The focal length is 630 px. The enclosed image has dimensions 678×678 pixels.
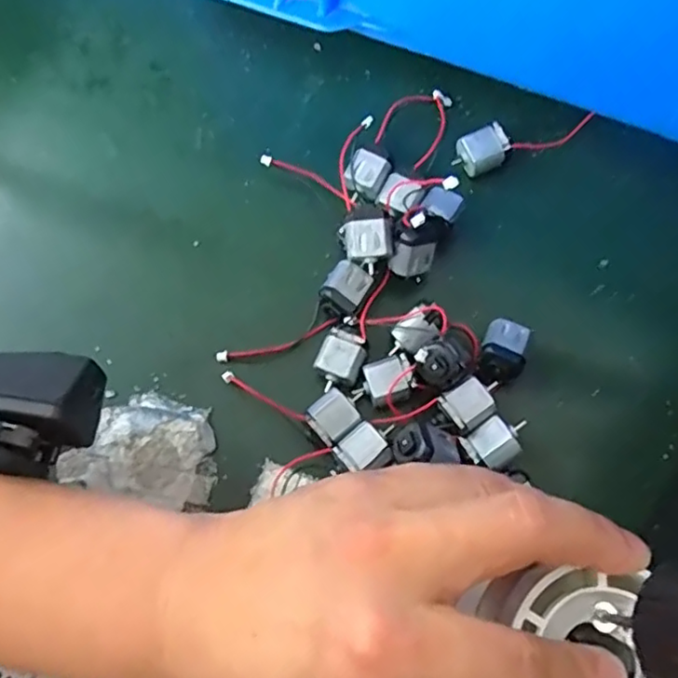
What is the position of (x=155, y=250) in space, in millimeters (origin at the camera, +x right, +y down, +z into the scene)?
(-90, -43, 308)

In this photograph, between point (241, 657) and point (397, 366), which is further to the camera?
point (397, 366)

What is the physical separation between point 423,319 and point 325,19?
0.521 feet

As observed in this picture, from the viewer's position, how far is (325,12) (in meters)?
0.30

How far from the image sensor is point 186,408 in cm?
27.5

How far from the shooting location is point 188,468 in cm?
26.8

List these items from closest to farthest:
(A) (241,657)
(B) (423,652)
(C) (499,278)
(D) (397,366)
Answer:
1. (B) (423,652)
2. (A) (241,657)
3. (D) (397,366)
4. (C) (499,278)

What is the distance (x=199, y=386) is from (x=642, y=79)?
0.24 metres

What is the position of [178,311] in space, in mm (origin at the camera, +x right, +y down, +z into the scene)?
(-76, -13, 295)

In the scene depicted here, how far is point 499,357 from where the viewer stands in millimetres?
261

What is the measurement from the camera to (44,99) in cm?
33.2

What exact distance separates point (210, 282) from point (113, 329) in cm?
5.0

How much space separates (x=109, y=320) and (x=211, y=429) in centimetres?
7.4

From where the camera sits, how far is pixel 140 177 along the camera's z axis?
31.7 cm

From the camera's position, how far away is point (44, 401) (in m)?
0.21

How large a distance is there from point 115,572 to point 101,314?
0.15m

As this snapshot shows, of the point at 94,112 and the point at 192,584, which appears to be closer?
the point at 192,584

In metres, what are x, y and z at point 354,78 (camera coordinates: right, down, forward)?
(0.008, -0.135, 0.325)

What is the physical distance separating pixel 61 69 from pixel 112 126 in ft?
0.15

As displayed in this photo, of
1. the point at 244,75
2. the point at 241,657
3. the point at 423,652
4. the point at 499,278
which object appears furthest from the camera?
the point at 244,75

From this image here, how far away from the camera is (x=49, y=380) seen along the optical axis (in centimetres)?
21.3

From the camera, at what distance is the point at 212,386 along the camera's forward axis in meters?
0.28

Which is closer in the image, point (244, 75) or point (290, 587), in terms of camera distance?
point (290, 587)
